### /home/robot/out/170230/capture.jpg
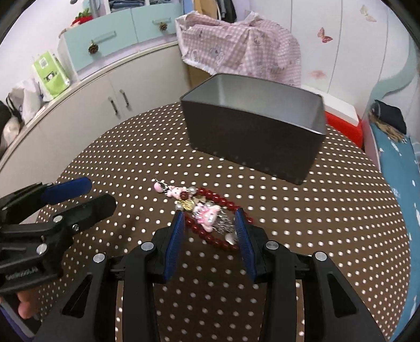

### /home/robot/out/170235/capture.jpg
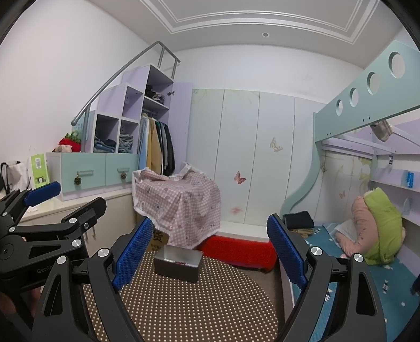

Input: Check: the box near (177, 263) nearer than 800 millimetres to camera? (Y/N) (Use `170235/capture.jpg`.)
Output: Y.
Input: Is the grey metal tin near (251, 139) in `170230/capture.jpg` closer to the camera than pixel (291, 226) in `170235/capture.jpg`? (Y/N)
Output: Y.
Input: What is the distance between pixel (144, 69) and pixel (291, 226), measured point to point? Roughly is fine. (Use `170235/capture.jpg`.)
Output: Approximately 2066 millimetres.
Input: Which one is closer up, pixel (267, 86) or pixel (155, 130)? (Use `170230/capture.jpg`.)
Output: Pixel (267, 86).
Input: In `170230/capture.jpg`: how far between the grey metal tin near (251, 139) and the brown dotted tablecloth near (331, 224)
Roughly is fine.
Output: Approximately 119 millimetres.
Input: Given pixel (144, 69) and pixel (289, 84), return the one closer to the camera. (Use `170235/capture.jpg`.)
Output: Pixel (144, 69).
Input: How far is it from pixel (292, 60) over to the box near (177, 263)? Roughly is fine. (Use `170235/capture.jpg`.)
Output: Approximately 2248 millimetres.
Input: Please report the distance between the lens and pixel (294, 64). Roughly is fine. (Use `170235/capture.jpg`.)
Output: Approximately 1502 millimetres.
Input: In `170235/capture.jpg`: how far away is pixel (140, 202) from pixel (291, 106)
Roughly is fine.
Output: Approximately 1755 millimetres.
